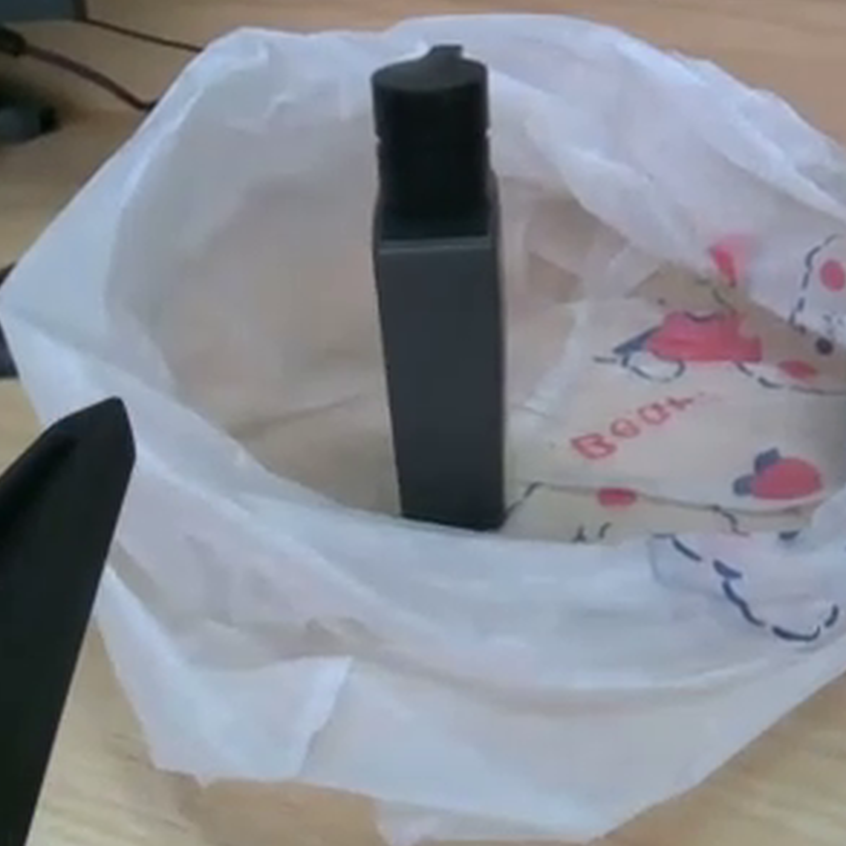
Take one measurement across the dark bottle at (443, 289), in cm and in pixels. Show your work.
Physical size ≈ 3.3 cm
Edges: (378, 293), (502, 286)
Apparent size = sqrt((502 - 378)^2 + (293 - 286)^2) = 124 px
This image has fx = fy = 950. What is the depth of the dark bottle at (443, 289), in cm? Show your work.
Distance = focal length * physical size / apparent size = 950 * 3.3 / 124 = 25.3 cm
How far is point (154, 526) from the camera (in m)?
0.231
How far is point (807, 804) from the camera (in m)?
0.223
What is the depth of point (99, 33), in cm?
64.3
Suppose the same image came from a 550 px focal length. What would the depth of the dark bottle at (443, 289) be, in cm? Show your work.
Distance = focal length * physical size / apparent size = 550 * 3.3 / 124 = 14.6 cm
